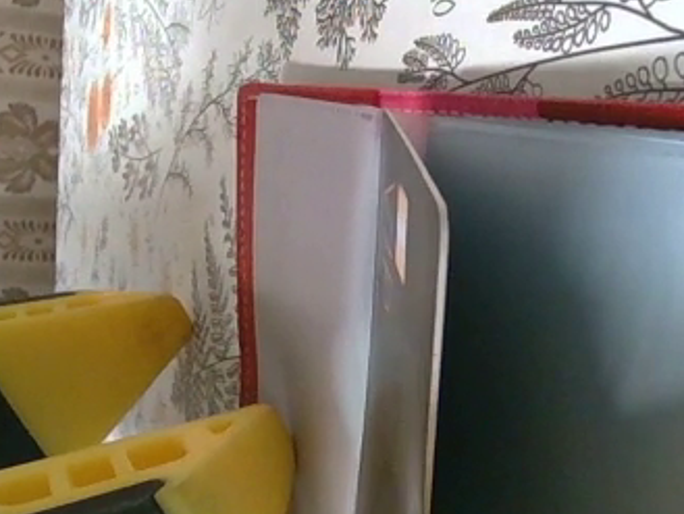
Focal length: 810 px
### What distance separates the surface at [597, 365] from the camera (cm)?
8.8 cm.

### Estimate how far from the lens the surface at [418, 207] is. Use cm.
9.3 cm.

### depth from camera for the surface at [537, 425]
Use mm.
98 mm.

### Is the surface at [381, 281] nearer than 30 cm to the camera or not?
Yes.

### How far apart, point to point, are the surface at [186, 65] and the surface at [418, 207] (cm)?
20.1 cm.

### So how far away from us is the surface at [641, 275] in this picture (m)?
0.081 m.

